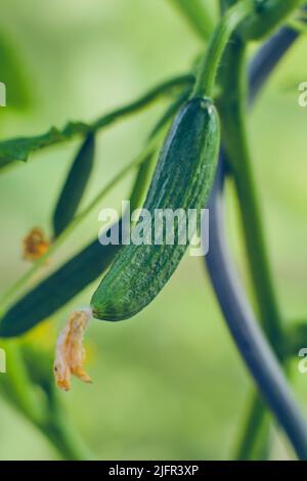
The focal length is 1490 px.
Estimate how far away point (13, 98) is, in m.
0.953
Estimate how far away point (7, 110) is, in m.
0.961
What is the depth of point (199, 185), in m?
0.705
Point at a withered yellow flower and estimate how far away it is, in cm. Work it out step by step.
Position in the image: (72, 350)
Edges: (64, 390), (80, 310)
Size in the image = √((80 − 64)² + (390 − 310)²) = 82 px
Actual size ≈ 3.7 cm
Depth = focal length × actual size ÷ size in the image = 1490 × 3.7 ÷ 82 = 67.2 cm
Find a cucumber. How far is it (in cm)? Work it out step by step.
Position in the image: (165, 193)
Edges: (116, 320), (212, 103)
Size in the image = √((212 − 116)² + (320 − 103)²) = 237 px
Actual size ≈ 11.2 cm
Depth = focal length × actual size ÷ size in the image = 1490 × 11.2 ÷ 237 = 70.4 cm
